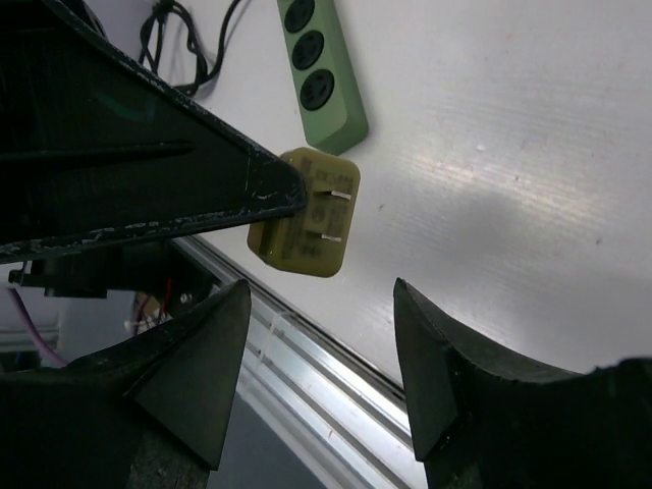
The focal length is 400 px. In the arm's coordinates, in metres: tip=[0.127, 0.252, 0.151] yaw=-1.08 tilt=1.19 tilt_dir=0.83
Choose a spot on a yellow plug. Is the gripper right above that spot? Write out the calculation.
Yellow plug: at (307, 213)
Spot straight below the gripper: (471, 304)
Gap right in the image: about 0.013 m, after correcting for the viewing angle (in raw pixels, the point is left of the landing spot)
Gap up in the image: about 0.024 m
Image right, in the arm's axes = (cos(yaw), sin(yaw)) = (cos(-1.08), sin(-1.08)) = (0.471, -0.882)
Image up, in the arm's axes = (-sin(yaw), cos(yaw)) = (0.882, 0.471)
Move = gap right * image right + gap up * image up = 0.013 * (0.471, -0.882) + 0.024 * (0.882, 0.471) = (0.027, 0.000) m
New position = tip + move = (0.127, 0.252) + (0.027, 0.000) = (0.154, 0.252) m
Length of the move = sqrt(0.027^2 + 0.000^2) = 0.027 m
Lined up (within 0.02 m)? 0.027 >= 0.02, so no
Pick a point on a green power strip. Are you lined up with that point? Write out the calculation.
Green power strip: at (321, 71)
Spot straight below the gripper: (471, 304)
Gap right in the image: about -0.101 m
Gap up in the image: about 0.192 m
Image right, in the arm's axes = (cos(yaw), sin(yaw)) = (cos(-1.08), sin(-1.08)) = (0.471, -0.882)
Image up, in the arm's axes = (-sin(yaw), cos(yaw)) = (0.882, 0.471)
Move = gap right * image right + gap up * image up = -0.101 * (0.471, -0.882) + 0.192 * (0.882, 0.471) = (0.122, 0.180) m
New position = tip + move = (0.127, 0.252) + (0.122, 0.180) = (0.249, 0.432) m
Length of the move = sqrt(0.122^2 + 0.180^2) = 0.217 m
Lined up (within 0.02 m)? 0.217 >= 0.02, so no
